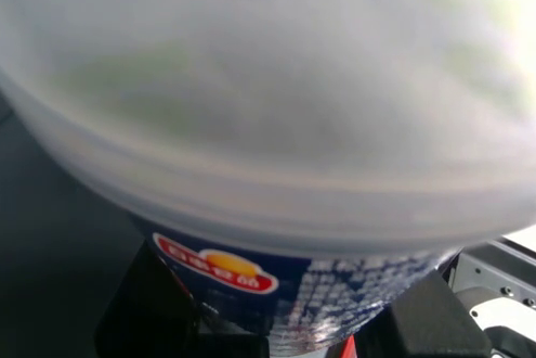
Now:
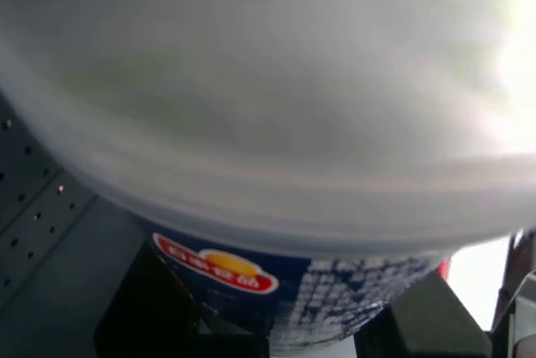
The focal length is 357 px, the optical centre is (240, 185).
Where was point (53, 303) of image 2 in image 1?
out of view
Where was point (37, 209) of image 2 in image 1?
out of view
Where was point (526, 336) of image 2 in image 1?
[463, 290]
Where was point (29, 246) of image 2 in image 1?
out of view
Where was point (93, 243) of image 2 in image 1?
[9, 145]
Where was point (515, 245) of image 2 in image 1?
hidden
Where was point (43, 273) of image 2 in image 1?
out of view
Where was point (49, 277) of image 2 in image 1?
out of view
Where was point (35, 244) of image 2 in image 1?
out of view
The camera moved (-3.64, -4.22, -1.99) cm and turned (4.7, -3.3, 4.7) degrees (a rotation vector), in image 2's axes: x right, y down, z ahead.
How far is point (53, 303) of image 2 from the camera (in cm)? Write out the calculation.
Same point in image 1: out of view, so can't triangulate
Depth ≈ 26.7 cm
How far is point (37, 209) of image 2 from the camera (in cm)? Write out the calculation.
Same point in image 1: out of view, so can't triangulate
Depth ≈ 25.5 cm
